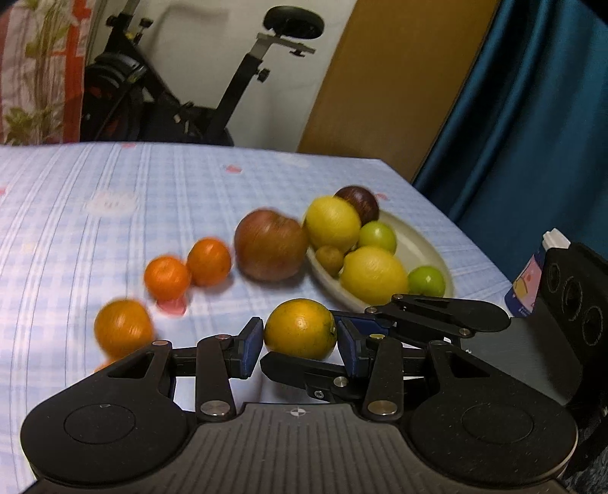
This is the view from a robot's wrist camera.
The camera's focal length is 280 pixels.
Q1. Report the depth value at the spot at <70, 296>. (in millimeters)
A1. The camera is 169 millimeters from the spot at <70, 296>.

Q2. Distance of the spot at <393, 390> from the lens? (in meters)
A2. Its depth is about 0.067 meters.

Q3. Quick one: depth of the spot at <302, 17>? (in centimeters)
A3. 60.2 centimeters or so.

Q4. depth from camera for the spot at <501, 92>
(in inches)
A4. Somewhere near 18.5 inches.

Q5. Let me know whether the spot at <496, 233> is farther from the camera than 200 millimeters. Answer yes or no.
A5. Yes.

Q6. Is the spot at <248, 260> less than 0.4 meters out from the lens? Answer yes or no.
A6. Yes.

